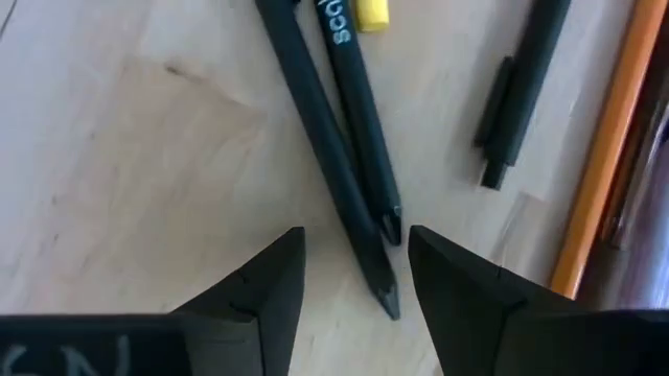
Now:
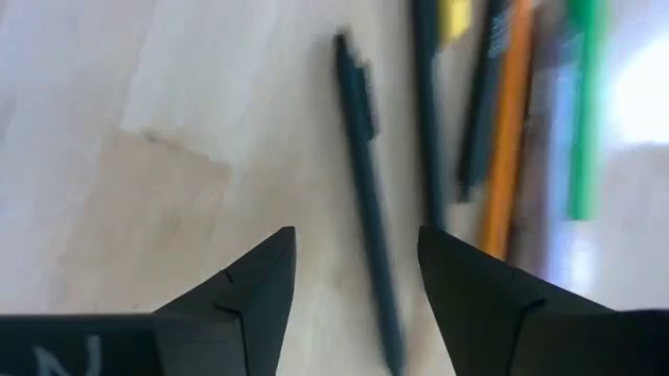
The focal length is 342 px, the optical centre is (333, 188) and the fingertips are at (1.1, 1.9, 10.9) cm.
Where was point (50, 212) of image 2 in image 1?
[52, 146]
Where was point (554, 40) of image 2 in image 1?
out of view
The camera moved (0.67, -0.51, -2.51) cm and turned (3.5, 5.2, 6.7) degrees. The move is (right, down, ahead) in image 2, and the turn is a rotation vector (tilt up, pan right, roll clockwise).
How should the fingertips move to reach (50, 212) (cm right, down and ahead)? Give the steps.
Same point in image 1: (52, 146)
Lens distortion: small
Without the rotation = (52, 146) rotated by (-3.5, -5.2, -6.7) degrees = (-5, 202)
Shift in x = -5 - 50 = -55 px
Pixels from centre = -5 - 333 = -338 px
Depth = (focal length × move right - pixels from centre × move ahead) / shift = (342 × 0.67 - (-338) × (-2.51)) / (-55) = (229.14 - 848.38) / (-55) = -619.24 / (-55) = 11.3 cm
Right of the camera = (x - centre x) × depth / focal length = (50 - 333) × 11.3 / 342 = -9.4 cm
Down from the camera = (y - centre y) × depth / focal length = (212 - 188) × 11.3 / 342 = 0.8 cm
Offset = (right, down, depth) - fingertips = (-9.4, 0.8, 11.3) - (1.1, 1.9, 10.9) = (-10.5, -1.1, 0.4) cm
Would closing now pinch that exact spot? no
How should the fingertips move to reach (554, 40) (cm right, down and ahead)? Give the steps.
Same point in image 1: out of view, so can't triangulate
Depth by eye ≈ 14.5 cm
Right of the camera ≈ 9.5 cm
Down from the camera ≈ -6.4 cm
Offset = (right, down, depth) - fingertips = (9.5, -6.4, 14.5) - (1.1, 1.9, 10.9) = (8.4, -8.3, 3.6) cm
Would closing now pinch that exact spot? no
